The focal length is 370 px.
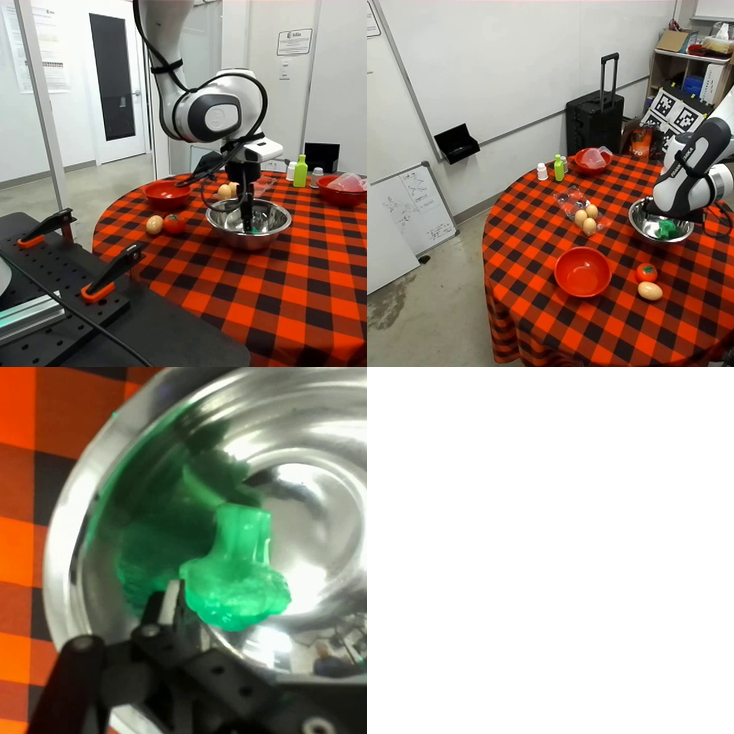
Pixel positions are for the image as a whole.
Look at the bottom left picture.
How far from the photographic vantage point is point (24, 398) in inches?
6.98

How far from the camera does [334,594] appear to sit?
190 millimetres

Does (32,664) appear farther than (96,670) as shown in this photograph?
Yes

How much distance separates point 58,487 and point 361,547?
0.508 ft

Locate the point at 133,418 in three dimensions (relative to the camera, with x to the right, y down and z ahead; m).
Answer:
(-0.014, -0.037, 0.107)

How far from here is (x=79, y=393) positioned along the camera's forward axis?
0.174 meters

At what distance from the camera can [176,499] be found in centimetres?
15.7

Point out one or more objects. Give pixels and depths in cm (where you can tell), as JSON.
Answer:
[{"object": "green broccoli", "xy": [237, 571]}, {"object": "silver bowl", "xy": [62, 571], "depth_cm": 13.2}]

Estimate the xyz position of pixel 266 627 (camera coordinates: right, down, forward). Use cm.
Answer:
(4.3, 4.0, 19.2)

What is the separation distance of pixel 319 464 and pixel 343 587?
0.066 metres

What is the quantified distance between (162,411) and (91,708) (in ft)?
0.258

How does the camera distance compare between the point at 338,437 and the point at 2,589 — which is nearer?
the point at 338,437

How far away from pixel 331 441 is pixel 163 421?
0.080 metres

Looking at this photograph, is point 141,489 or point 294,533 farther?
point 294,533

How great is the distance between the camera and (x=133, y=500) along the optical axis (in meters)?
0.141

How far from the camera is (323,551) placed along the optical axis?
0.185 m

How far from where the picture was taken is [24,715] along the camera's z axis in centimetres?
27.6

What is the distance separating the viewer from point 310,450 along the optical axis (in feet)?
0.521
